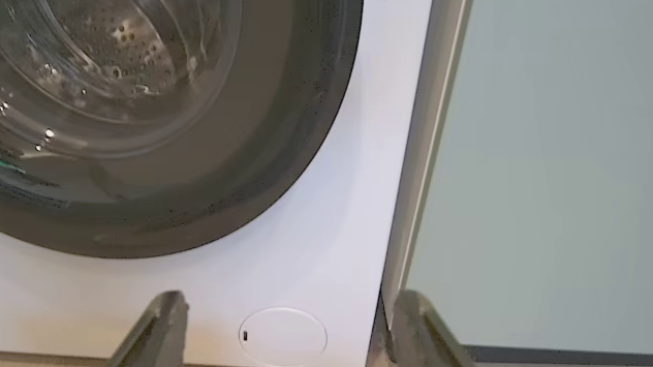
Please determine whether point x=244, y=319 is closer to the camera than point x=124, y=95.
1. No 2. Yes
1
Can you estimate how far point x=124, y=95 is from point x=244, y=319?
1. 11.8 in 2. 8.3 in
1
From the camera, how far is point x=414, y=43?
1. 18.3 in 2. 11.6 in 3. 28.9 in
1
Depth to point x=467, y=17, please.
1. 28.0 in 2. 18.5 in
2
For this image, determine the depth of point x=188, y=140.
1. 12.4 in 2. 43.7 in 3. 28.7 in 4. 18.8 in
4
Please report the distance between the lens and point x=192, y=96.
1. 35.0 in 2. 122.1 in 3. 65.4 in 4. 18.8 in
4
Less than 40 in between the lens and point x=549, y=48?
1. No 2. Yes
2
